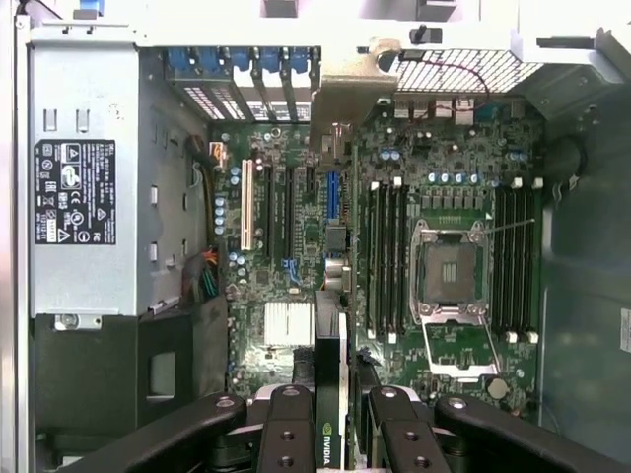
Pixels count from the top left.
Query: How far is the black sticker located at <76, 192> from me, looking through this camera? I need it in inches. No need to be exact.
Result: 9
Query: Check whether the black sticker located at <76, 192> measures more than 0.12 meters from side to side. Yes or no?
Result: no
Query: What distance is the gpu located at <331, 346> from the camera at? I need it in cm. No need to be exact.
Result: 13
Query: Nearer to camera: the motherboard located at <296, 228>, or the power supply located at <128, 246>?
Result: power supply
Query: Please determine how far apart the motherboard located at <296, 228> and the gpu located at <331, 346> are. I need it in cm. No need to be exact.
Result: 26
